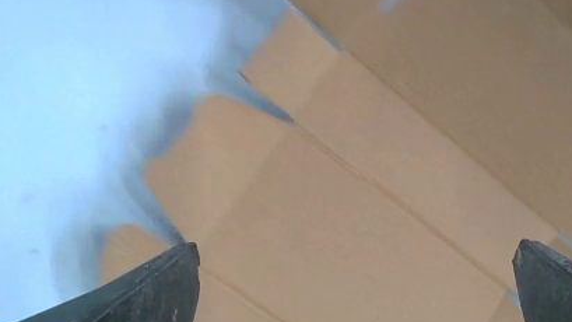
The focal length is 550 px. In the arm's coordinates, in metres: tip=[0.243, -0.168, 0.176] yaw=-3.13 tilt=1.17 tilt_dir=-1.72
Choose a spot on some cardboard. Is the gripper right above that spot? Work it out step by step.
Cardboard: at (463, 126)
Going straight down, the gripper lands at: (254, 293)
Error right in the picture ≈ 0.114 m
Error up in the picture ≈ 0.097 m
Picture right, in the arm's axes = (cos(yaw), sin(yaw)) = (cos(-3.13), sin(-3.13)) = (-1.000, -0.012)
Picture up, in the arm's axes = (-sin(yaw), cos(yaw)) = (0.012, -1.000)
Move = error right · picture right + error up · picture up = 0.114 · (-1.000, -0.012) + 0.097 · (0.012, -1.000) = (-0.113, -0.098) m
Target = tip + move = (0.243, -0.168) + (-0.113, -0.098) = (0.130, -0.266) m
Distance to move = √((-0.113)² + (-0.098)²) = 0.150 m
Lined up (within 0.02 m)? 0.150 ≥ 0.02, so no
